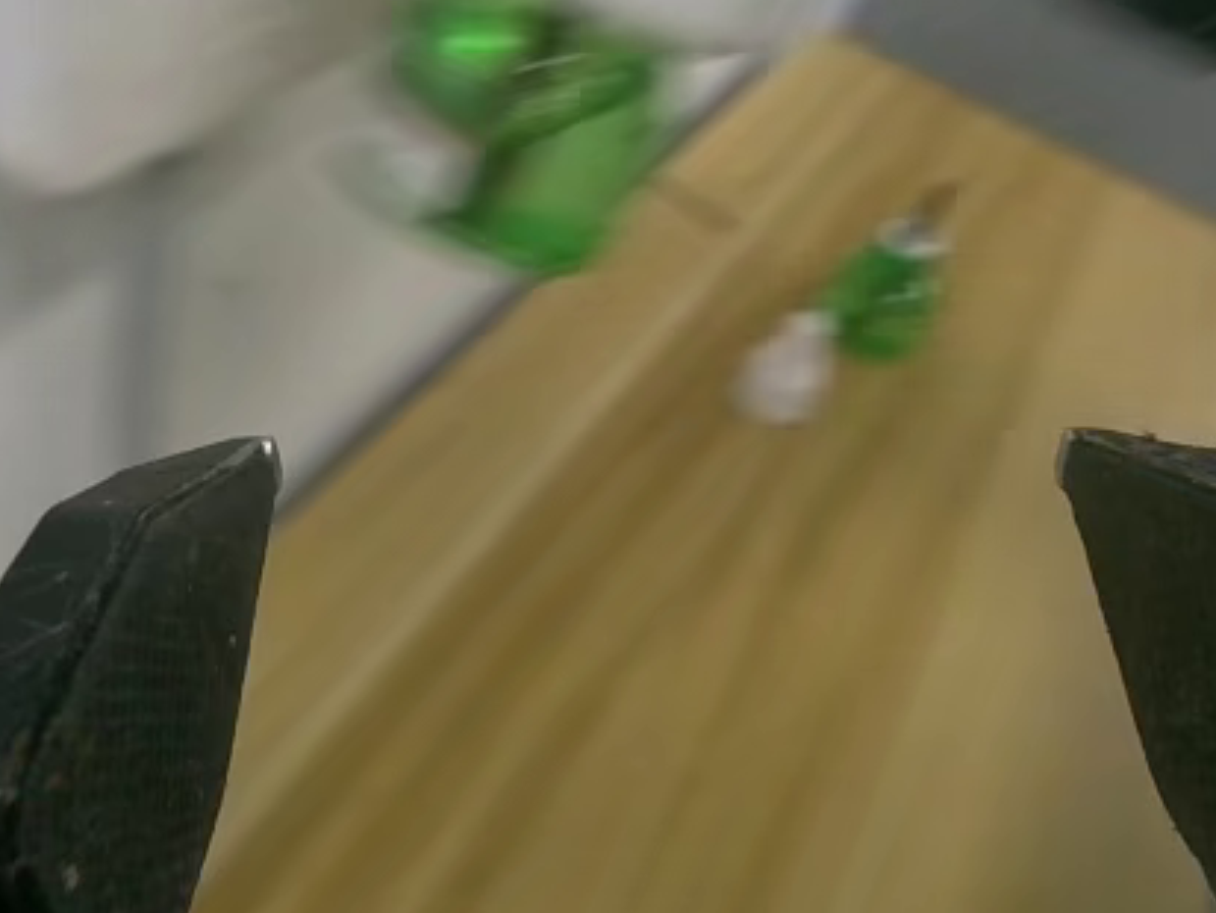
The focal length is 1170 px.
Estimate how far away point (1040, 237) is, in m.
0.569
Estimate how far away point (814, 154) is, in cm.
58.3
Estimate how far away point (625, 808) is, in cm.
31.7
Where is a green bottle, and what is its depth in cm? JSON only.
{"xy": [884, 295], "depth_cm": 47.0}
